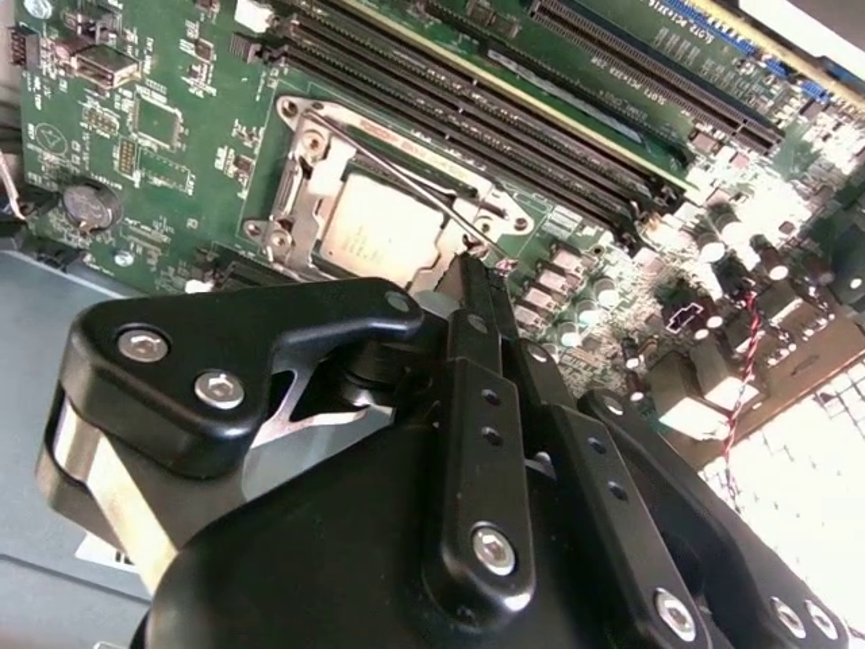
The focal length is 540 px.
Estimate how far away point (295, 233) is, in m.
0.214
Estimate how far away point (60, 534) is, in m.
0.177
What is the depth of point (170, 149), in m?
0.205
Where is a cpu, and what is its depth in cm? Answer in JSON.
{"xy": [381, 230], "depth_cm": 20.6}
